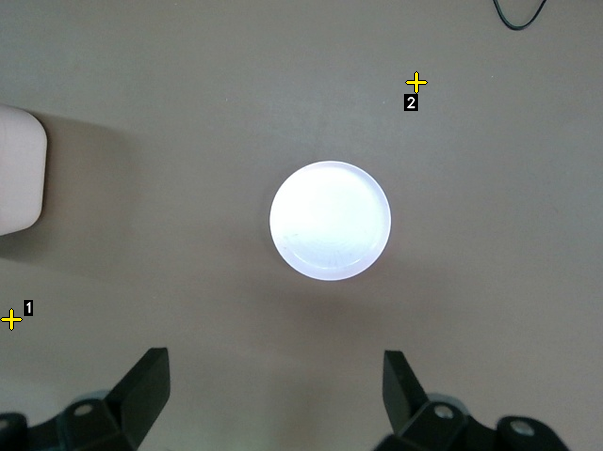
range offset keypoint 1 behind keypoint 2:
113 millimeters.
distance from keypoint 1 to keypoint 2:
801 millimeters.
